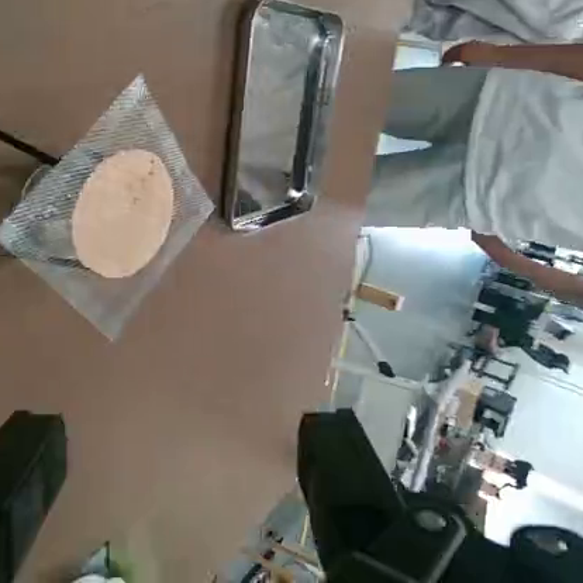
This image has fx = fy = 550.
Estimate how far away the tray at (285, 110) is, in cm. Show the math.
Actual size ≈ 26.8 cm
Edge pixels: (260, 228), (297, 4)
Size in the image = sqrt((297 - 260)^2 + (228 - 4)^2) = 227 px
Distance from the camera = focal length * actual size / size in the image = 550 * 26.8 / 227 = 64.9 cm
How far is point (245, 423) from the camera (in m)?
0.861
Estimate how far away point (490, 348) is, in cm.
641.2
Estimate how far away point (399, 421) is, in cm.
266.1
